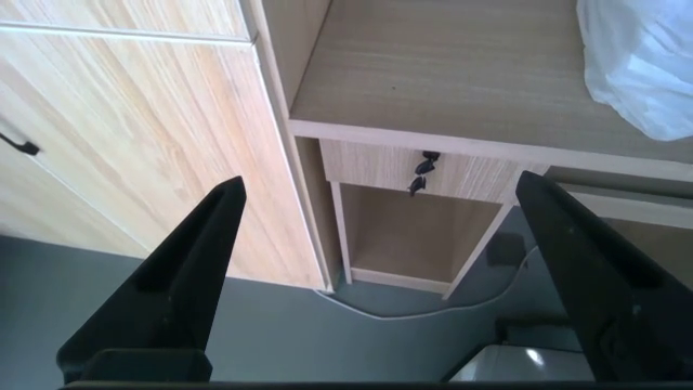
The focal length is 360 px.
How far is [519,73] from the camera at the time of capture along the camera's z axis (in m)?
0.448

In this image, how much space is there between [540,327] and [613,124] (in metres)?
0.736

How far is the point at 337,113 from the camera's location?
0.423 m

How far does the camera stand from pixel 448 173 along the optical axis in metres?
0.477

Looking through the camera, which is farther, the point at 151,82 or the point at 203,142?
the point at 203,142

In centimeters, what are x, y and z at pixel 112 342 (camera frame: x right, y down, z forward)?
(-4.7, 2.9, 7.0)

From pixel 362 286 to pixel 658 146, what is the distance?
77.8cm

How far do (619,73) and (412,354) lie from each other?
797 mm

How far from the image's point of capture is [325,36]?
1.631ft

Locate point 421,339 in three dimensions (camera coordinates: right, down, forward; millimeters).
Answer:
(209, 378, 953)

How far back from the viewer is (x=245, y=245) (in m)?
0.764

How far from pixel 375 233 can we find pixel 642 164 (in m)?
0.660

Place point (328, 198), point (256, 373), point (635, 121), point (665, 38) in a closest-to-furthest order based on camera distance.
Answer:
point (665, 38) < point (635, 121) < point (328, 198) < point (256, 373)

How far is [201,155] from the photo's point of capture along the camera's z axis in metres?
0.492

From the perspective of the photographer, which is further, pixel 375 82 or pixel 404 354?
pixel 404 354

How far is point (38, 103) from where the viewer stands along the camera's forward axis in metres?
0.452

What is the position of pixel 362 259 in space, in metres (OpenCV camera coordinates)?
(0.047, 0.159, 0.950)

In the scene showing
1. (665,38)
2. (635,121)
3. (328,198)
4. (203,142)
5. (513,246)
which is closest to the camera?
(665,38)

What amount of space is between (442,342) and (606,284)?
0.959 meters

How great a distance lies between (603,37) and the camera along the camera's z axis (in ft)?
1.301

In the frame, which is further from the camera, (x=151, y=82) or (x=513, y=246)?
(x=513, y=246)

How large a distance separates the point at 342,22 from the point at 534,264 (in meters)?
0.895

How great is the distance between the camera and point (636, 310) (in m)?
0.074
